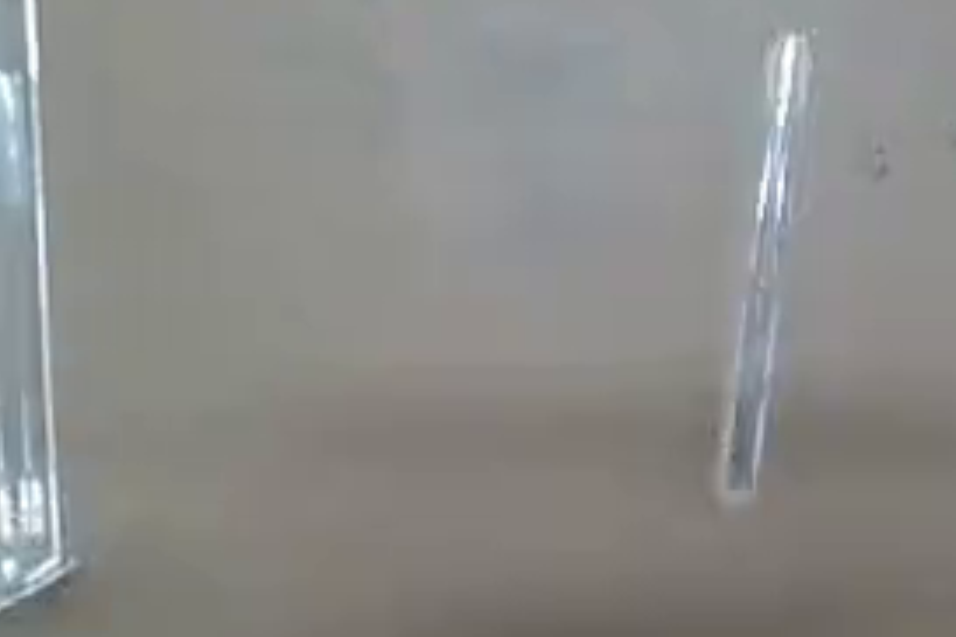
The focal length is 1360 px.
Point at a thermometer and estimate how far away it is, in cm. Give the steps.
Pixel: (758, 267)
Edge pixels: (735, 506), (795, 34)
Span in the image = sqrt((795 - 735)^2 + (506 - 34)^2) = 476 px
Actual span: about 17.7 cm
Distance from the camera = focal length * actual span / span in the image = 1360 * 17.7 / 476 = 50.6 cm
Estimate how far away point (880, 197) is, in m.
0.503
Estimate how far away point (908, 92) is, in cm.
49.5
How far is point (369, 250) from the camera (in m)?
0.505
